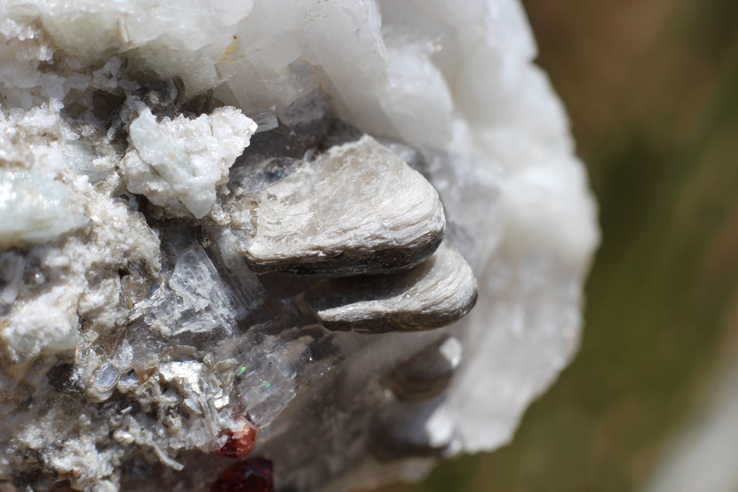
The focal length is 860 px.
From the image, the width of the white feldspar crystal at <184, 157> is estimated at 0.5 inches.
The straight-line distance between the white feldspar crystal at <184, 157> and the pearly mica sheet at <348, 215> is 0.7 inches.
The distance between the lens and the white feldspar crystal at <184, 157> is 3.3 inches.
